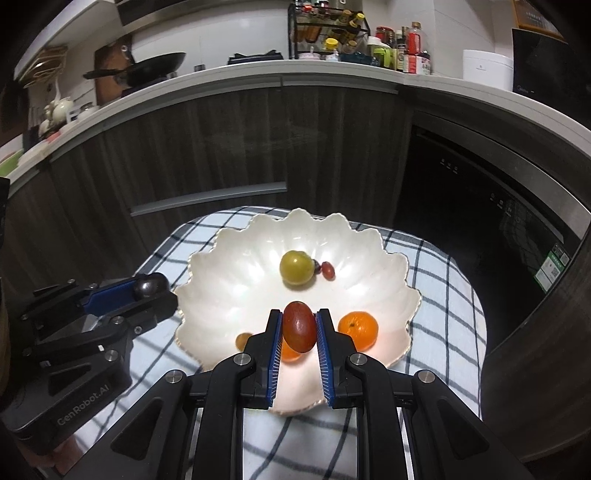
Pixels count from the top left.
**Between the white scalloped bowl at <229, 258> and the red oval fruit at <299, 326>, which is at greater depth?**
The white scalloped bowl sits farther back.

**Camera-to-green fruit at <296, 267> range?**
29.3 cm from the camera.

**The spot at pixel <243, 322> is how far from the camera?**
27.7 cm from the camera.

